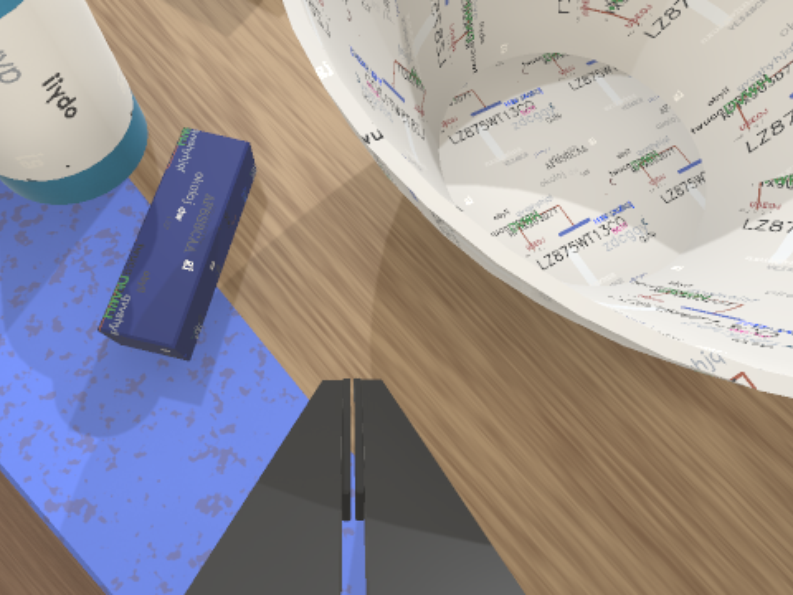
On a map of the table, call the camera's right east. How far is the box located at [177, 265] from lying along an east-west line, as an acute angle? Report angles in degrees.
79
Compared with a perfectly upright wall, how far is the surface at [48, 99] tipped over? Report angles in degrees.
0
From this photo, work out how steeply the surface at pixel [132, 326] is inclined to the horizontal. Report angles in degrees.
1
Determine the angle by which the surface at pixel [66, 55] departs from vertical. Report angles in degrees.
0
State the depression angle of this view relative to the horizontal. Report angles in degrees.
69
